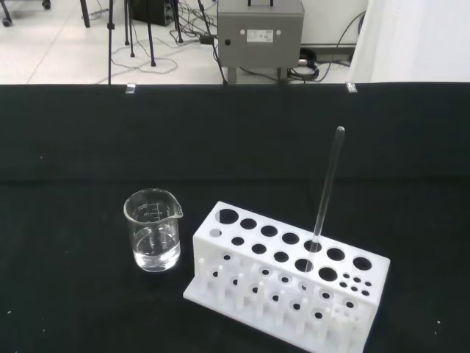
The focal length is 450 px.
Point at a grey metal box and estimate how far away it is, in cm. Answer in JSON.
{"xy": [261, 33], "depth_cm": 236.4}
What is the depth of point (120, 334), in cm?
54.8
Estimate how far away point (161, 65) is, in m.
2.70
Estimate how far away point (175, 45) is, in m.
2.93
